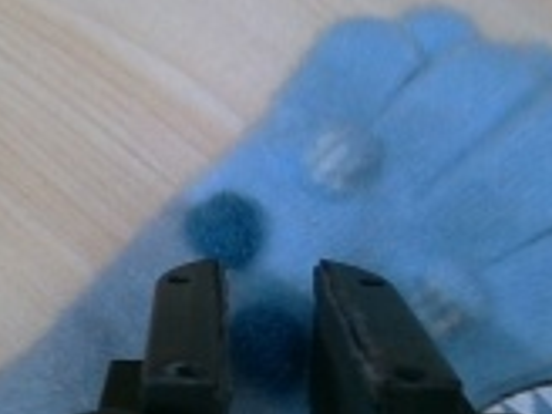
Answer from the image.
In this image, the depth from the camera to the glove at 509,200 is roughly 13.0 centimeters.
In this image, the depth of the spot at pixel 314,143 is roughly 12.7 centimeters.
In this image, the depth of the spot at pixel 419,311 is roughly 10.5 centimeters.
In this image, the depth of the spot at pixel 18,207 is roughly 15.0 centimeters.
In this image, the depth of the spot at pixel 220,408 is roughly 7.1 centimeters.
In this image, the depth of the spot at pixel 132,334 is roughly 10.7 centimeters.
